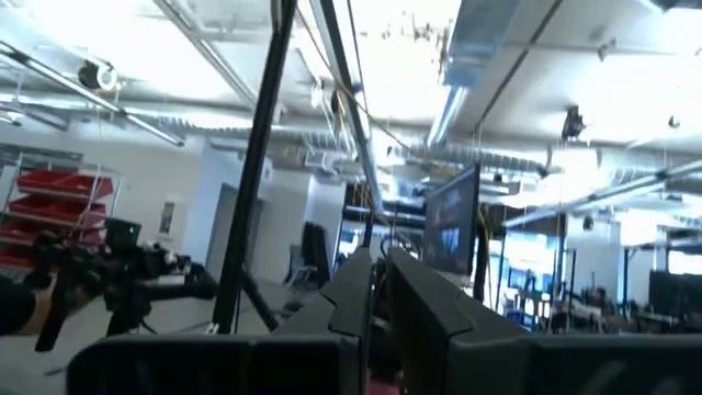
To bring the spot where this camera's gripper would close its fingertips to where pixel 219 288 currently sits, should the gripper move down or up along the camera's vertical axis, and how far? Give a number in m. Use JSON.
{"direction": "down", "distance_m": 0.173}

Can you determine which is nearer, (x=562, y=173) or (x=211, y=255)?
(x=562, y=173)

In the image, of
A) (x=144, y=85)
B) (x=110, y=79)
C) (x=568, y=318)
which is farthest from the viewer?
(x=568, y=318)

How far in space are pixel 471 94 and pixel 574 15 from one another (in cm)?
119.9

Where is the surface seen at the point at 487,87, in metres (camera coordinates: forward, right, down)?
(3.380, 1.331, -1.073)

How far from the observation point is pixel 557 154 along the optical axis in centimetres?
406.3

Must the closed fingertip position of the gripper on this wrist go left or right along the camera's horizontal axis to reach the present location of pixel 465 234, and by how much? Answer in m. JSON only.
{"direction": "right", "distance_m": 0.370}

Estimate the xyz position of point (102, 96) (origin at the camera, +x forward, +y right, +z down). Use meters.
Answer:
(4.416, -3.082, -1.300)

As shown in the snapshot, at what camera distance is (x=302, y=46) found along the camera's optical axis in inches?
129.42

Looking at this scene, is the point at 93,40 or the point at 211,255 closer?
the point at 93,40

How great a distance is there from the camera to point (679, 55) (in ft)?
8.400

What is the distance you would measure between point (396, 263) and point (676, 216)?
6.346 metres

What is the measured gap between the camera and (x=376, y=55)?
3.131 metres

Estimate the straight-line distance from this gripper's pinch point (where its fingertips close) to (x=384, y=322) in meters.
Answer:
0.523

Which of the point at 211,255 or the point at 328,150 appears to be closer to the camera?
the point at 328,150

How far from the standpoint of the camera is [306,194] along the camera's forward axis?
5612 millimetres

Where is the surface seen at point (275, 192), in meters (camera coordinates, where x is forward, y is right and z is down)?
(5.635, -1.146, -0.112)

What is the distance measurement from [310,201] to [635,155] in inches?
162.60

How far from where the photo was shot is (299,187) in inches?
222.88

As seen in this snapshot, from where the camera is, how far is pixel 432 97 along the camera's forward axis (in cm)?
359.8

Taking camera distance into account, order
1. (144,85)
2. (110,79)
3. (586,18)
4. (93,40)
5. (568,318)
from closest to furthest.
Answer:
(586,18)
(93,40)
(110,79)
(144,85)
(568,318)

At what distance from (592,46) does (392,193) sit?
3.075m

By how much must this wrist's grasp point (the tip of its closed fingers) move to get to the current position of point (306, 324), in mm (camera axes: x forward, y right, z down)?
(-48, -18, 3)

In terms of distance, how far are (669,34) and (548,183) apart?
229.9cm

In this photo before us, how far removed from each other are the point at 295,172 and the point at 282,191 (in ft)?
1.223

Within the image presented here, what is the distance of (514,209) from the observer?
5.273 m

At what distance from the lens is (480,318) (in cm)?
6.4
